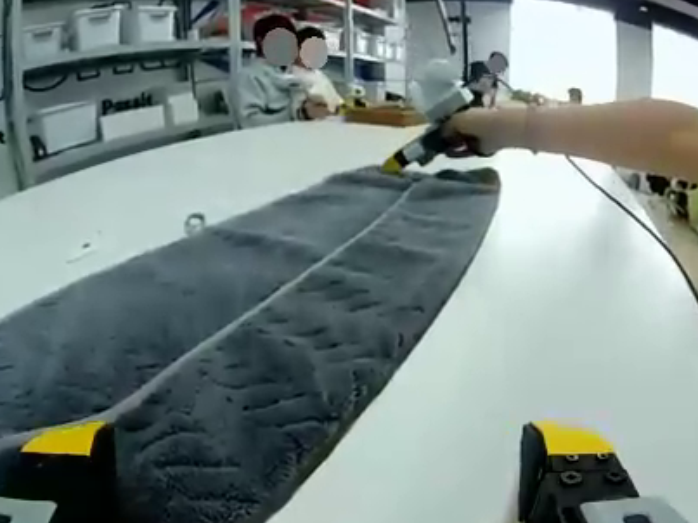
### how far away is the dark grey towel at 222,329 from the camera in this shot
20.0 cm

### distance from the white table at 482,425 to the dark grey towel at 222,329?
14.9 cm

### Work out how far the spot at 432,362 is from the camera's viewpoint.
19.6 cm

### Range to the white table at 482,425?
15.5 cm

### What's farther from the viewpoint: the spot at 177,187 or the spot at 302,9?
the spot at 302,9

### Camera distance of the spot at 26,180?
130.4 cm

